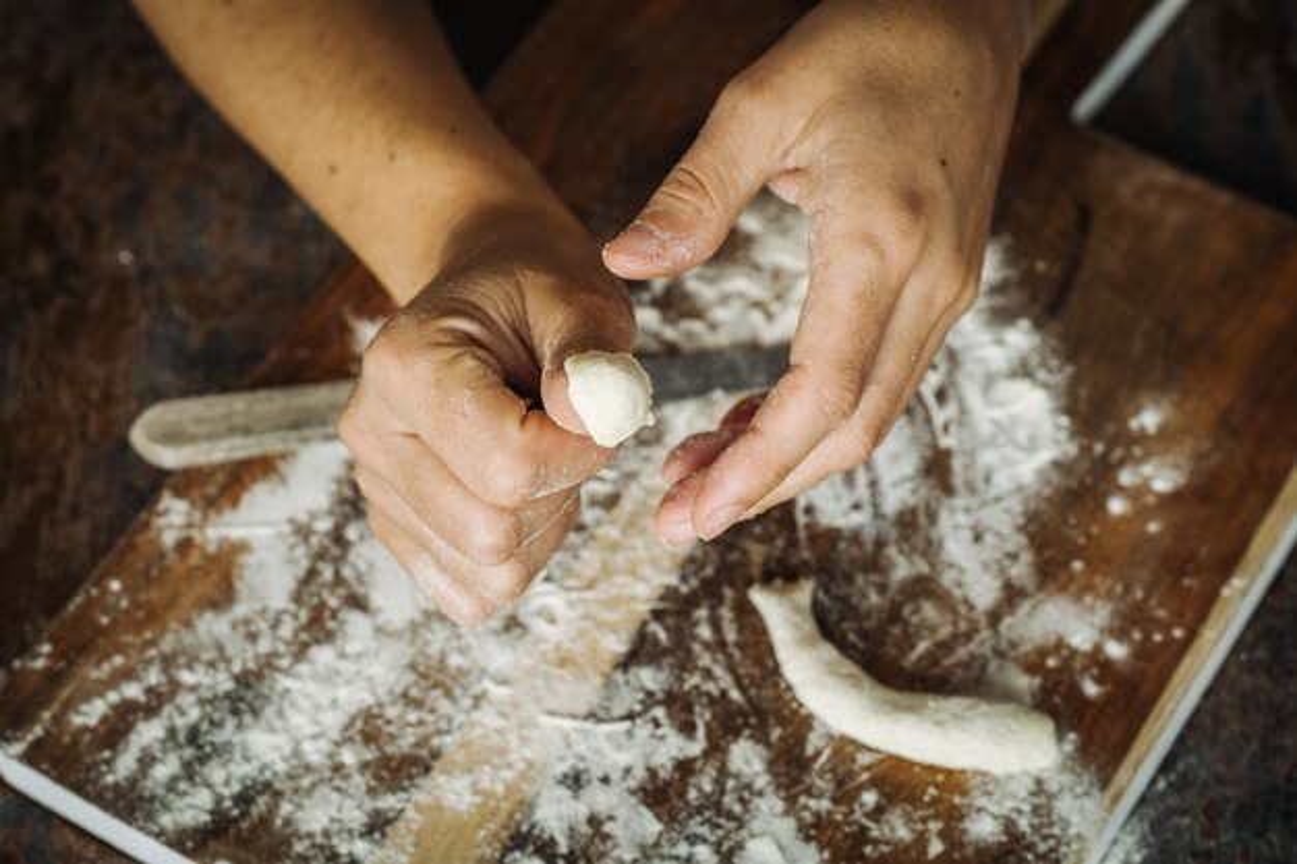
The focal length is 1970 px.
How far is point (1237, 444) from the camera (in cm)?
64.5
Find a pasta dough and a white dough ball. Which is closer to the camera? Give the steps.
Pasta dough: pixel (898, 709), depth: about 58.6 cm
White dough ball: pixel (610, 394), depth: about 49.4 cm
Compare the depths: 49.4 < 58.6
Closer: white dough ball
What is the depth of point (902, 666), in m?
0.606
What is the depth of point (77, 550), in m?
0.686
